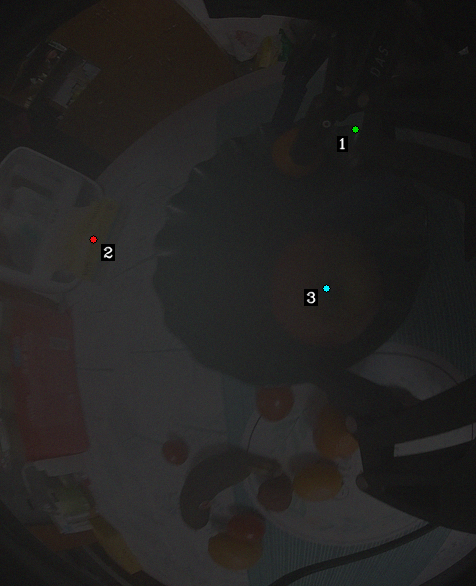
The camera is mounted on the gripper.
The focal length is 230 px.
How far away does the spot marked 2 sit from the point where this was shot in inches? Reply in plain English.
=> The spot marked 2 sits about 11.0 inches away.
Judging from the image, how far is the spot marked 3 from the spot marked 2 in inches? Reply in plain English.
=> Close to 13.2 inches.
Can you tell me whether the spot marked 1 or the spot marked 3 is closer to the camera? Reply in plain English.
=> The spot marked 3 is closer to the camera.
